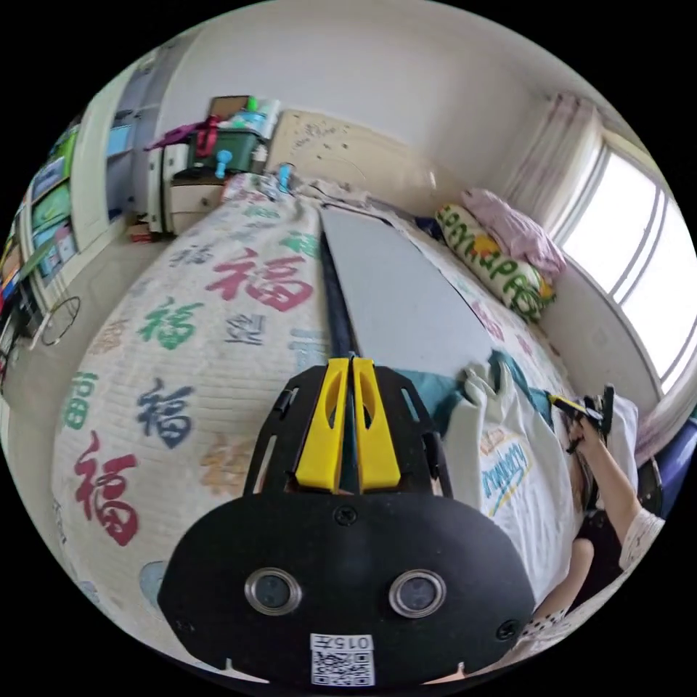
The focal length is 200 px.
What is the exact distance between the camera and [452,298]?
2.618 feet

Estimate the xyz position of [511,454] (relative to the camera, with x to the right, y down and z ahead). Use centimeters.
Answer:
(40.7, 25.3, 38.7)

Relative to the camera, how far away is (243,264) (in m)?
0.527

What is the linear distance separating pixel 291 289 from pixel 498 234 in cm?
176.0

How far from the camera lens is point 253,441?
26.0cm

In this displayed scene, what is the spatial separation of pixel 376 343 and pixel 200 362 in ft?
1.203

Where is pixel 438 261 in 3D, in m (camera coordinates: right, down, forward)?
(0.588, -0.636, 1.218)

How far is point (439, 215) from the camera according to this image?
5.825 ft

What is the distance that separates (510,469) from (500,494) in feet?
0.268

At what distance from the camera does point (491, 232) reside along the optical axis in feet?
4.342

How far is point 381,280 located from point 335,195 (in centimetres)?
136.8

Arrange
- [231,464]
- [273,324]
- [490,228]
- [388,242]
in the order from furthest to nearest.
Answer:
[490,228] → [388,242] → [273,324] → [231,464]

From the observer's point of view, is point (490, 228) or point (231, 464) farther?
point (490, 228)

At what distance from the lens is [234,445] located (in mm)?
254

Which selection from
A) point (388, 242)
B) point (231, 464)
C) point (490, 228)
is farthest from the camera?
point (490, 228)

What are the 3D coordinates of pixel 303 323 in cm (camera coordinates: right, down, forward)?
(-10.9, -7.2, 44.6)

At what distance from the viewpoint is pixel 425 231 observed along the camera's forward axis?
1821mm

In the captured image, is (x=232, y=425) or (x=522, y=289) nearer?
(x=232, y=425)

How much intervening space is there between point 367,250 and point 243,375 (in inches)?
29.06

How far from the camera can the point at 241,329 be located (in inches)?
15.02

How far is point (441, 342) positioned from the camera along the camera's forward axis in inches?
21.81

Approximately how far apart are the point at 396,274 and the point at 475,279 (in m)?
1.079

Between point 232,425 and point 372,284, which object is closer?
point 232,425
